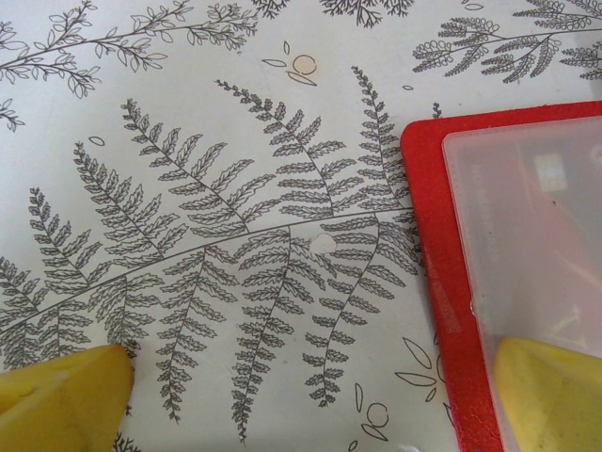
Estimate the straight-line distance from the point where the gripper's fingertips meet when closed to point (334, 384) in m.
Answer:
0.010

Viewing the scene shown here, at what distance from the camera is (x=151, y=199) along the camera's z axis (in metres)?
0.106

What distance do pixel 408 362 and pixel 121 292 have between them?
8.1cm

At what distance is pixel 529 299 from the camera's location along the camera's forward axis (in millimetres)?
101

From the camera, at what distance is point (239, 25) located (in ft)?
0.392

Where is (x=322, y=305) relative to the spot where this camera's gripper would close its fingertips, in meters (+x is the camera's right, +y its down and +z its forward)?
(0.003, -0.013, 0.007)

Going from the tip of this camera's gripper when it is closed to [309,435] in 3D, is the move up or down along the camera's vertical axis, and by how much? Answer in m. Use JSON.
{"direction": "down", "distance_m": 0.019}

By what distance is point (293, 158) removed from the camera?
0.110 metres

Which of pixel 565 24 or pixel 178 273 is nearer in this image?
pixel 178 273

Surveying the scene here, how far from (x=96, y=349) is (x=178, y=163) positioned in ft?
0.179

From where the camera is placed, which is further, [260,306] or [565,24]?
[565,24]

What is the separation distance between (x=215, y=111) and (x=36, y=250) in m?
0.065

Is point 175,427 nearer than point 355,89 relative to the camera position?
Yes

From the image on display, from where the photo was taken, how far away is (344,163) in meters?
0.110

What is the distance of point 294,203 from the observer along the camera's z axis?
0.351 ft

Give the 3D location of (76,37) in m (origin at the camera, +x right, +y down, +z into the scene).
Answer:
(-0.074, -0.061, 0.117)

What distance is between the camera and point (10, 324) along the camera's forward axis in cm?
9.8

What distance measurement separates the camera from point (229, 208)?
0.349ft

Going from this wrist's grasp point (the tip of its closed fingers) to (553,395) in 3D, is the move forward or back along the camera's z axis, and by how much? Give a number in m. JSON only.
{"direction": "back", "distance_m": 0.021}

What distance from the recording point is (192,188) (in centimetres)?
10.7

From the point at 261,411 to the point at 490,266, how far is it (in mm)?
74

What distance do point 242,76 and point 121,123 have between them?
4.0cm

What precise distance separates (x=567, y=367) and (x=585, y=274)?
1.64 inches

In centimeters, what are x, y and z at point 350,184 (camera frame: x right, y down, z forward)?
(1.4, -1.3, 10.9)

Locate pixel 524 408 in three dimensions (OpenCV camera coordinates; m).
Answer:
(0.050, 0.041, 0.082)
